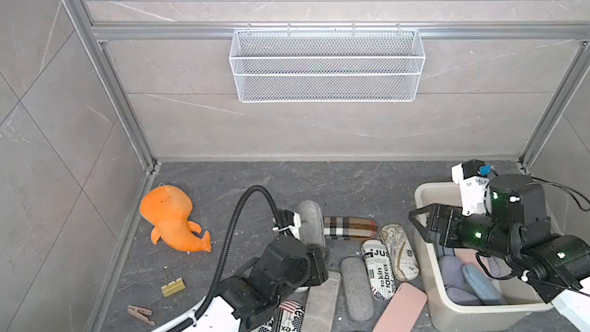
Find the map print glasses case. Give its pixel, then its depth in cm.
(404, 261), 97.0 cm
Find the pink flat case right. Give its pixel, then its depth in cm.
(402, 310), 90.2 cm
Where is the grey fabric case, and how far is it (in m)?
(359, 299), 0.904 m
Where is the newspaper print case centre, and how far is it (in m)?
(383, 283), 0.933 m
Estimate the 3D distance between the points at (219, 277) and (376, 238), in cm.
54.9
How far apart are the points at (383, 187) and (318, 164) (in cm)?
21.5
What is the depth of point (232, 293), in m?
0.588
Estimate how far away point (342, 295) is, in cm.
94.0
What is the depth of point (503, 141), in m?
1.236
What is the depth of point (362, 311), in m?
0.888
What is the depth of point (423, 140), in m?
1.221
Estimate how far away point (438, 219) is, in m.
0.645
